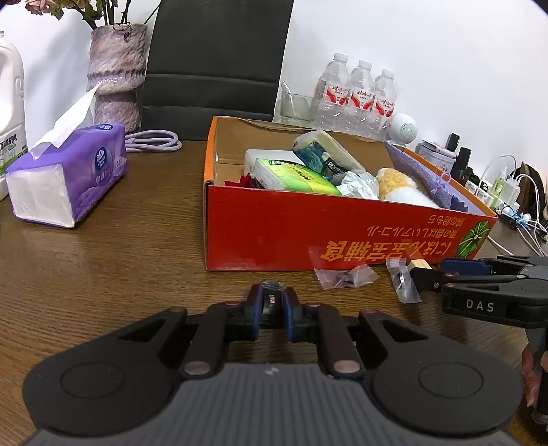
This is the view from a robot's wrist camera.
line length the surface at [193, 158] to the surface at [322, 63]: 38.9 centimetres
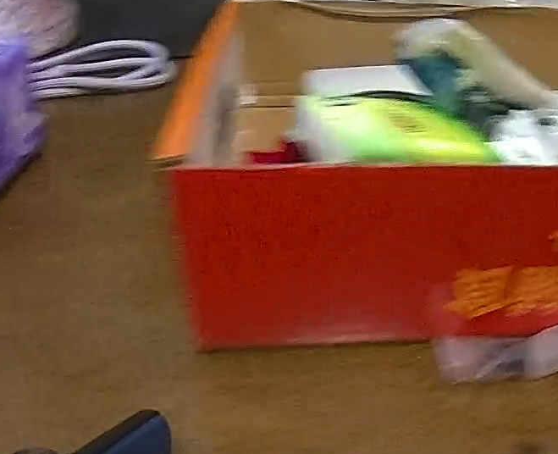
line length the surface at [279, 226] to the surface at [3, 399]: 11.5 centimetres
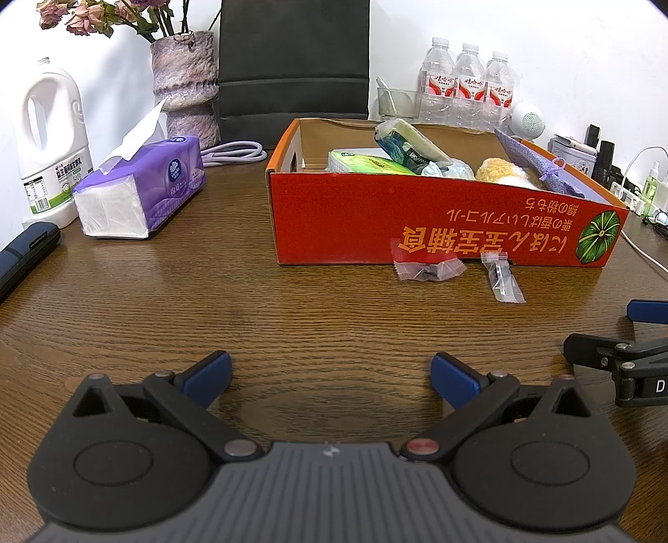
line length the surface at [329, 289] to the surface at [182, 90]: 48.9 centimetres
